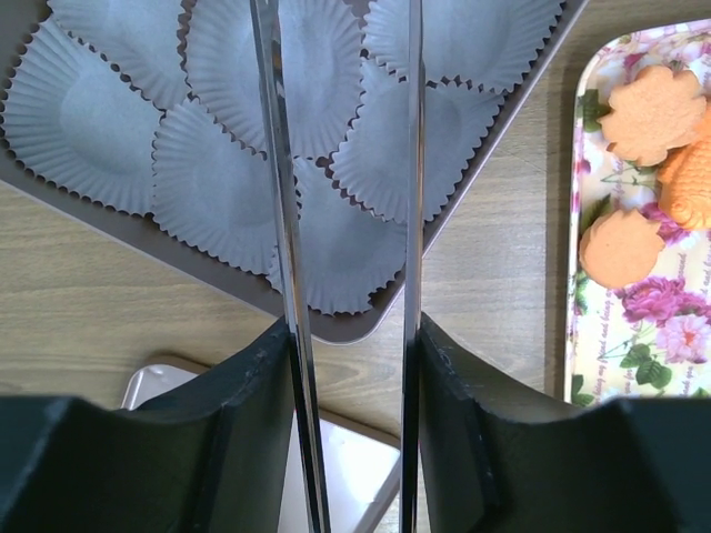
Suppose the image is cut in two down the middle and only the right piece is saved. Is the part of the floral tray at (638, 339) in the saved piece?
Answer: yes
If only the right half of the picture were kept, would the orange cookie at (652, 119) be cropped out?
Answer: no
